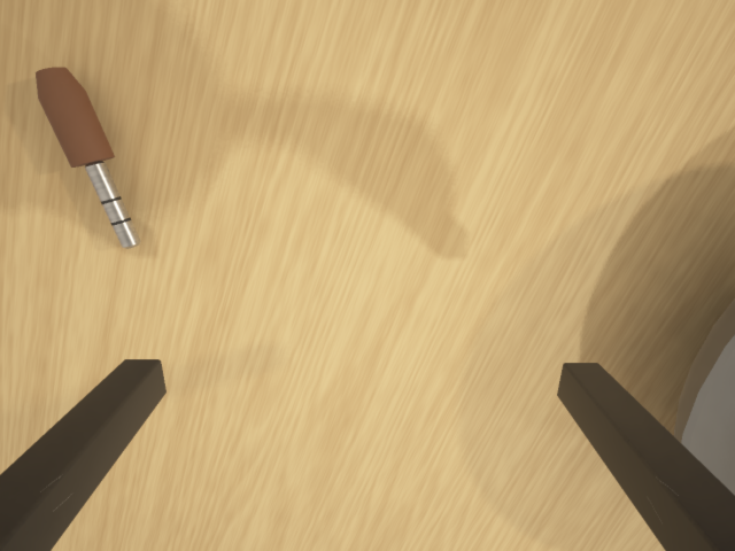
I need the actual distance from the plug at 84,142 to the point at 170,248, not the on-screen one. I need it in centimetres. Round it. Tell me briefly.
approx 4 cm
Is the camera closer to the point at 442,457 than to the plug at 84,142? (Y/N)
N
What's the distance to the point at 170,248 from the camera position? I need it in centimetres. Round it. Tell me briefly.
16 cm.
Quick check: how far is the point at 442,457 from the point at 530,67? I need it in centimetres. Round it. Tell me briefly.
Best guess: 16 cm.
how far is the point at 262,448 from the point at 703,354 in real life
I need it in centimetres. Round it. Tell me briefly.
It's about 17 cm.
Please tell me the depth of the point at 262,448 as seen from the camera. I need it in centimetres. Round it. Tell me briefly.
Looks like 19 cm.
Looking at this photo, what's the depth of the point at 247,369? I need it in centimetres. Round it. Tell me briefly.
It's roughly 18 cm from the lens.
